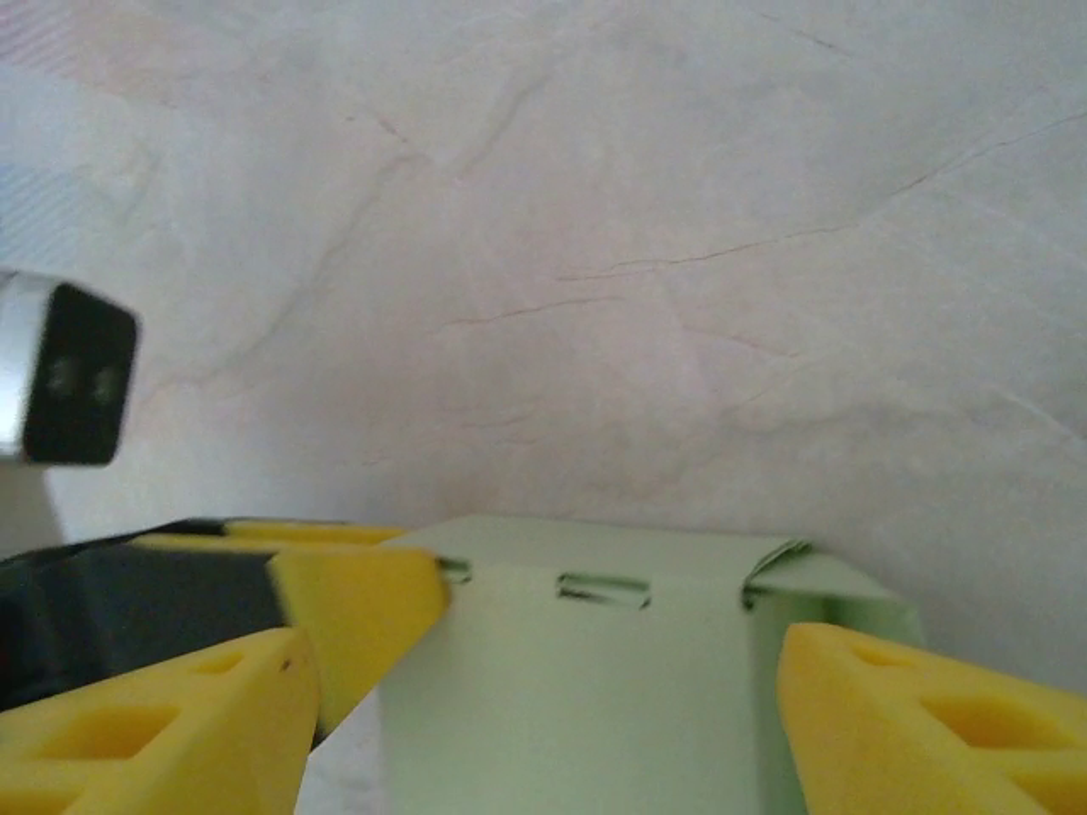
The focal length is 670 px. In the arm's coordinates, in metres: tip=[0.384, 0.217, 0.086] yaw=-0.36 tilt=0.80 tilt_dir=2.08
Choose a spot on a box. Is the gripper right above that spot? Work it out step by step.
Box: pixel (595, 674)
Where the gripper would land: (658, 609)
Gap right in the image ≈ -0.014 m
Gap up in the image ≈ -0.015 m
Image right, in the arm's axes = (cos(yaw), sin(yaw)) = (cos(-0.36), sin(-0.36)) = (0.936, -0.352)
Image up, in the arm's axes = (-sin(yaw), cos(yaw)) = (0.352, 0.936)
Move = gap right * image right + gap up * image up = -0.014 * (0.936, -0.352) + (-0.015) * (0.352, 0.936) = (-0.018, -0.009) m
New position = tip + move = (0.384, 0.217) + (-0.018, -0.009) = (0.366, 0.208) m
Length of the move = sqrt((-0.018)^2 + (-0.009)^2) = 0.02012 m
Lined up (within 0.02 m)? 0.02012 >= 0.02, so no
